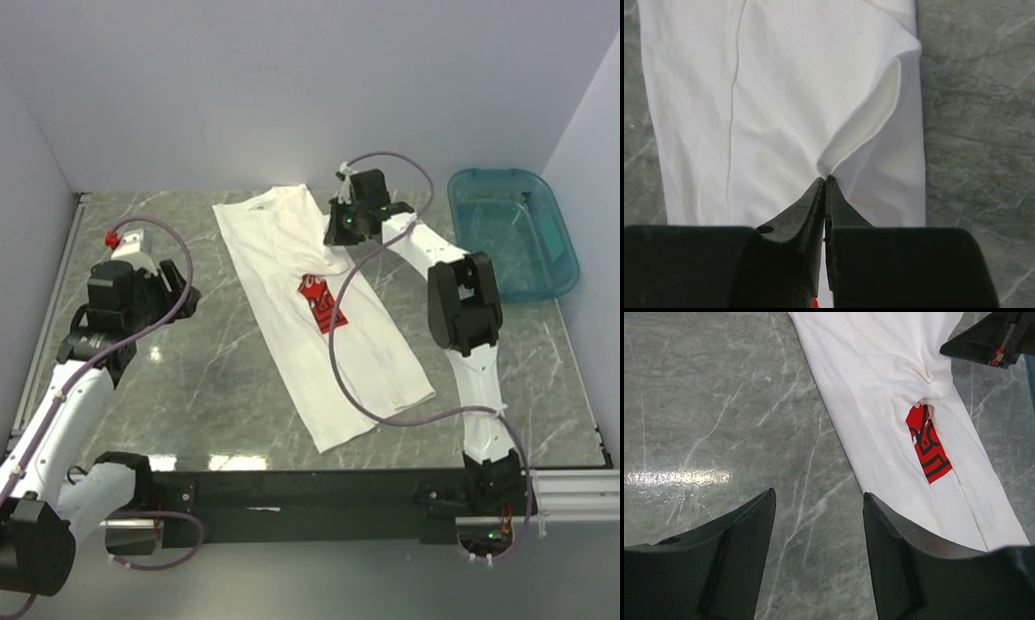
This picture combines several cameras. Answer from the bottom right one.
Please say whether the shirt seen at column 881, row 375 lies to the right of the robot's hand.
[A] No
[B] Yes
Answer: [B] Yes
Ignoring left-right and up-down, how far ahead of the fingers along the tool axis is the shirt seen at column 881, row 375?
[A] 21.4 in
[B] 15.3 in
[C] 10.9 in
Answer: [C] 10.9 in
